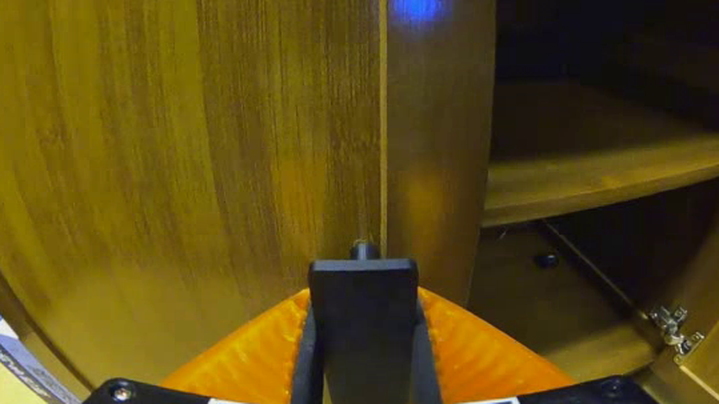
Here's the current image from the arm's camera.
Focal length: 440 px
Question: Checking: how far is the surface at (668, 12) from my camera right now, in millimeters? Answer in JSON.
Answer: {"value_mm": 257}

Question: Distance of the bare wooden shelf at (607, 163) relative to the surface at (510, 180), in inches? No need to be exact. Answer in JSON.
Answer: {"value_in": 3}

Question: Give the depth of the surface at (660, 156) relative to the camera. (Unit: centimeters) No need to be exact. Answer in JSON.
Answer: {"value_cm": 22}

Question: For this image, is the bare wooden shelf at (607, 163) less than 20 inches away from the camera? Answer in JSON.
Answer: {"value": true}

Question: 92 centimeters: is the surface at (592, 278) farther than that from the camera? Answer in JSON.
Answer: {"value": false}

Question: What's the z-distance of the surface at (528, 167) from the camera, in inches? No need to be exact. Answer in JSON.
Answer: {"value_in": 9}

